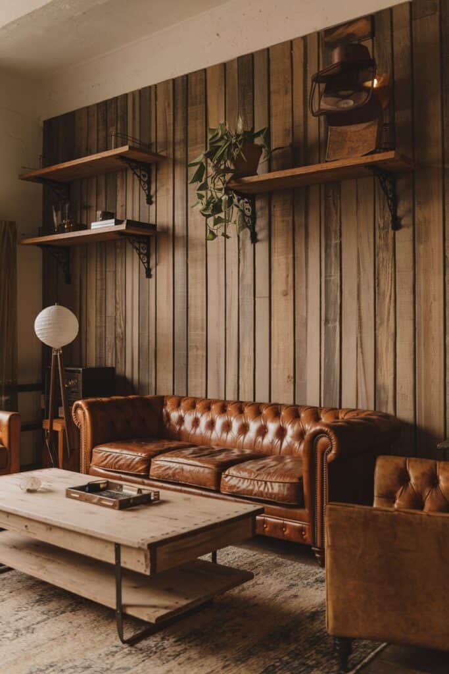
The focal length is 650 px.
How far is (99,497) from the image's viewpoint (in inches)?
111

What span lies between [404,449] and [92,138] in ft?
12.3

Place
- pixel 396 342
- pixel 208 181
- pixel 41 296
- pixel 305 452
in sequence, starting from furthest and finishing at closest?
1. pixel 41 296
2. pixel 208 181
3. pixel 396 342
4. pixel 305 452

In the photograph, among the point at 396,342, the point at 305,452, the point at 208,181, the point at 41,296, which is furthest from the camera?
the point at 41,296

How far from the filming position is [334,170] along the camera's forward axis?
3877 mm

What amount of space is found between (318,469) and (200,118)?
2.92m

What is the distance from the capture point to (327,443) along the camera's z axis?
3.18m

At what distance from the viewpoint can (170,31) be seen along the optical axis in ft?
16.7

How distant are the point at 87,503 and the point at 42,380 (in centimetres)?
333

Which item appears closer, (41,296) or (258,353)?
(258,353)

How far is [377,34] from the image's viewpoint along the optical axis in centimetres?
399

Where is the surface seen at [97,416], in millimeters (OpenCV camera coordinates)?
(-877, 548, 4473)

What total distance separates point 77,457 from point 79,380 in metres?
0.62

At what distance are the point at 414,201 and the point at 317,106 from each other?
95 centimetres

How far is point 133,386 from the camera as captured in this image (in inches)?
211

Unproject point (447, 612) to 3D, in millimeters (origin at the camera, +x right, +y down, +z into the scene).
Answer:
(680, 839, 1974)

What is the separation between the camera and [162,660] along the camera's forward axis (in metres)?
2.31

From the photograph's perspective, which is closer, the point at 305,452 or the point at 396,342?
the point at 305,452

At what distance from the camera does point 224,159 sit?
440cm

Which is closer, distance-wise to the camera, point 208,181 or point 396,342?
point 396,342

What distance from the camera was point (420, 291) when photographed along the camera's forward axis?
3.81 meters

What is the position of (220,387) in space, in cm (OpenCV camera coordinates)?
(-3, 37, 475)

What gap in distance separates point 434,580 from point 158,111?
4.22m
